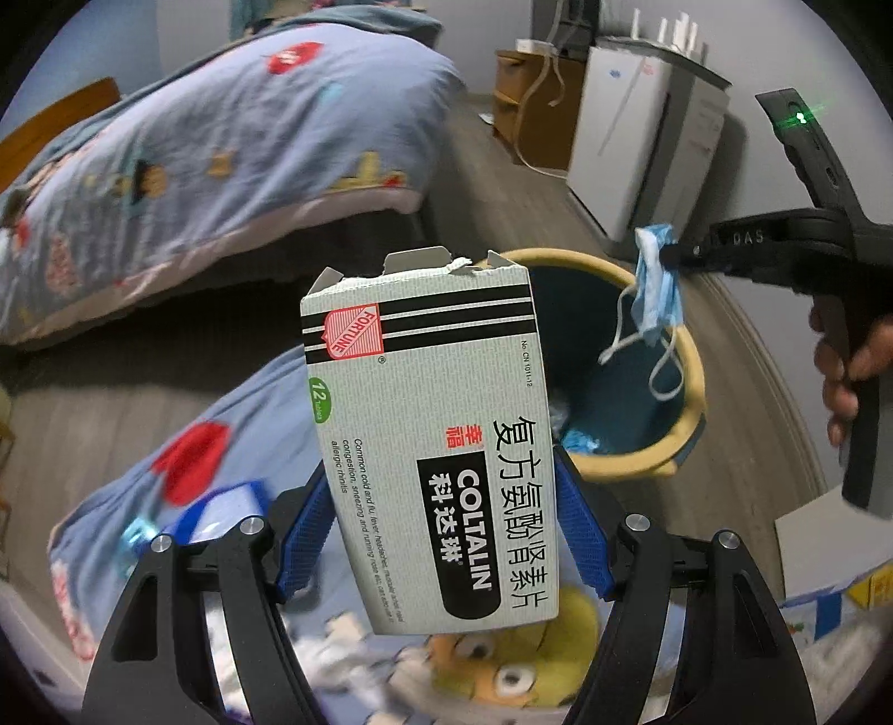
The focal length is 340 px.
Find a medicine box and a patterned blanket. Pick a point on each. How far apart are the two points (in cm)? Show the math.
Medicine box: at (430, 435), depth ≈ 9.3 cm
Patterned blanket: at (234, 429), depth ≈ 25.0 cm
Offset in the image plane ≈ 18.0 cm
Depth offset = 25.0 − 9.3 = 15.7 cm
Distance = √(offset in the image plane² + depth offset²) = √(18.0² + 15.7²) = 23.9 cm
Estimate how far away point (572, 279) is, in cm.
37.3
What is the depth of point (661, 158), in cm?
57.6
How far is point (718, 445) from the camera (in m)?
0.501
